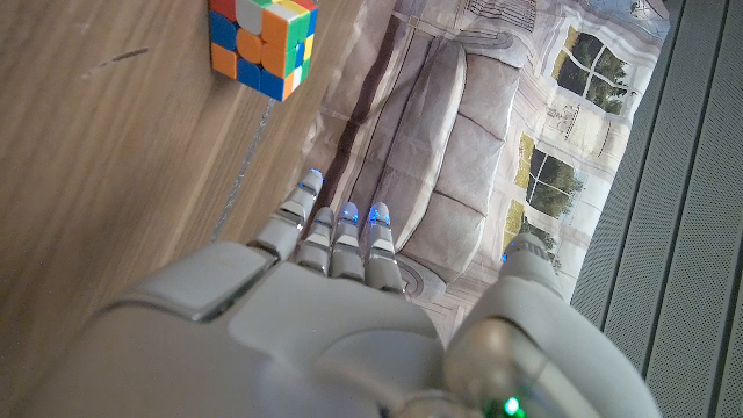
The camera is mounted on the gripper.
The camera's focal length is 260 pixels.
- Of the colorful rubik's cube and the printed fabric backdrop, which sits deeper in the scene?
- the printed fabric backdrop
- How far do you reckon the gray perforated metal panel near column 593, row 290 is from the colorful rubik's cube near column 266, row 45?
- around 165.1 centimetres
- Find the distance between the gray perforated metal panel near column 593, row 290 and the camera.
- around 127.5 centimetres
